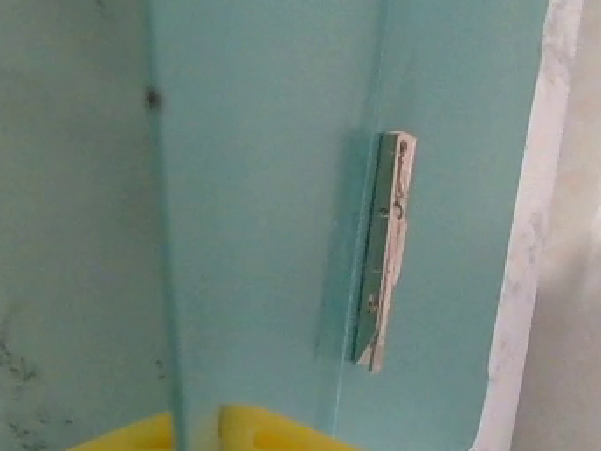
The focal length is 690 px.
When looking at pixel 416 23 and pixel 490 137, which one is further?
pixel 490 137

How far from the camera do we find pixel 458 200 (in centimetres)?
37.7

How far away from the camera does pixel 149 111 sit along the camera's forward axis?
166 millimetres

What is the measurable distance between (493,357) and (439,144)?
8.80 inches

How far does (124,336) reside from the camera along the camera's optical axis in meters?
0.173

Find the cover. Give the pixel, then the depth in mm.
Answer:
(248, 74), 194 mm

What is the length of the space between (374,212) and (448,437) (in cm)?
22.3

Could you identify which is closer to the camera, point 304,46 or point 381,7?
point 304,46

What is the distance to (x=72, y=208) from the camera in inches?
5.95

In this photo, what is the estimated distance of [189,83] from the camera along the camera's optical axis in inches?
6.77

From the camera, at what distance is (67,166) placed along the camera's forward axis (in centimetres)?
14.8

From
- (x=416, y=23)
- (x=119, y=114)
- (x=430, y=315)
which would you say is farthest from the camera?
(x=430, y=315)

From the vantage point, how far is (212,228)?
0.189 meters

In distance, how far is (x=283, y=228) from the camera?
0.222 metres

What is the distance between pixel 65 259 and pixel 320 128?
11.0 centimetres

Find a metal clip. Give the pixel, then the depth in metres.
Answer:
[388,249], 0.278 metres

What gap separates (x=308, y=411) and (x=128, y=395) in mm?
97

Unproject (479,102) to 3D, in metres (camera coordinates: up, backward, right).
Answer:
(0.066, -0.383, 0.095)

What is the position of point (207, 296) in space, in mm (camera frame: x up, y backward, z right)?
(-20, -192, -27)
